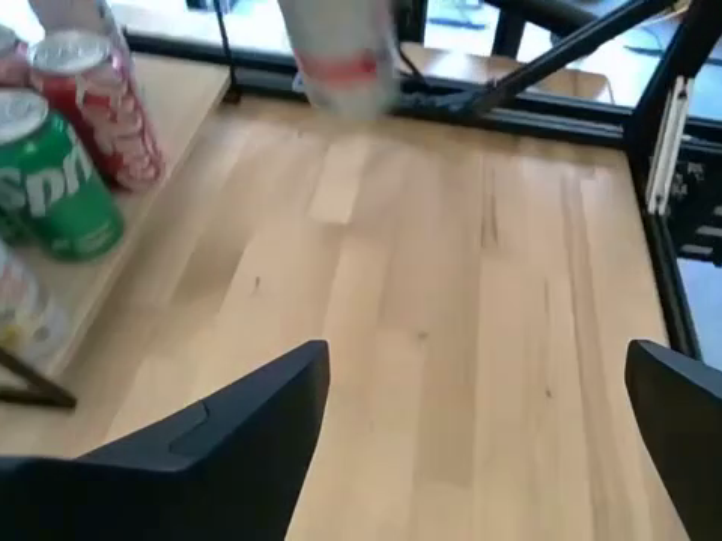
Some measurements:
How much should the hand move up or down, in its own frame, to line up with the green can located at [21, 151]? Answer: 0.025 m up
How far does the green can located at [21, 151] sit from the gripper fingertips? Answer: 0.354 m
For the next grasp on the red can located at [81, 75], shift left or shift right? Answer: left
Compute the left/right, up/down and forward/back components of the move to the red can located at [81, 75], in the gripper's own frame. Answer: 0.268 m left, 0.073 m up, 0.288 m forward
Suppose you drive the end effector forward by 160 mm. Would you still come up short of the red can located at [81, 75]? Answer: yes
